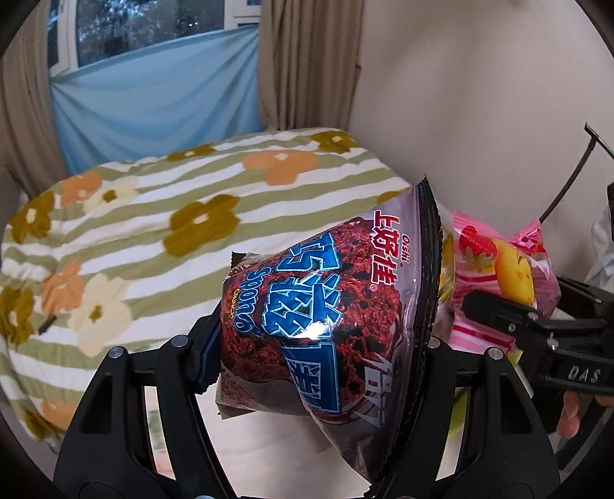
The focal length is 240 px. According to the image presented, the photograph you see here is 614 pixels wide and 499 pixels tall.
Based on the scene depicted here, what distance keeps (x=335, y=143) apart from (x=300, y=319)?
1.164m

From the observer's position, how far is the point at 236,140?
3.630ft

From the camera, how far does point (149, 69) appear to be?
789mm

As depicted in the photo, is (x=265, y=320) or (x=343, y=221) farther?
(x=343, y=221)

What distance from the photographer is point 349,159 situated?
1.004 m

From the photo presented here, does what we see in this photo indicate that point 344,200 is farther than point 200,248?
Yes

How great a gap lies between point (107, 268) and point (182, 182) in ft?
1.404

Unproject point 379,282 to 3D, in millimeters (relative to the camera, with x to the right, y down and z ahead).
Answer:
(22, 14, 68)

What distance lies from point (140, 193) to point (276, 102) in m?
0.829

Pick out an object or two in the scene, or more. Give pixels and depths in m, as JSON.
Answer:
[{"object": "blue cloth", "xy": [161, 91], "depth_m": 0.914}, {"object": "big bed", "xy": [153, 214], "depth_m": 0.694}, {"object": "dark chocolate snack bag", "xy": [326, 318], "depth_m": 0.062}]

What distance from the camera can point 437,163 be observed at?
897mm

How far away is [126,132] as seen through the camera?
3.091 ft

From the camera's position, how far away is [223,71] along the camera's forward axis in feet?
3.321

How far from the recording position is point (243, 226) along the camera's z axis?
2.289 feet

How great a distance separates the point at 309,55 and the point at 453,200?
1056 millimetres

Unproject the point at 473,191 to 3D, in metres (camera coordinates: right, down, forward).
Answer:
(0.663, -0.174, 0.767)

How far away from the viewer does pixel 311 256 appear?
3.09 inches

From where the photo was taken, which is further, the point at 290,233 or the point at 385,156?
the point at 385,156
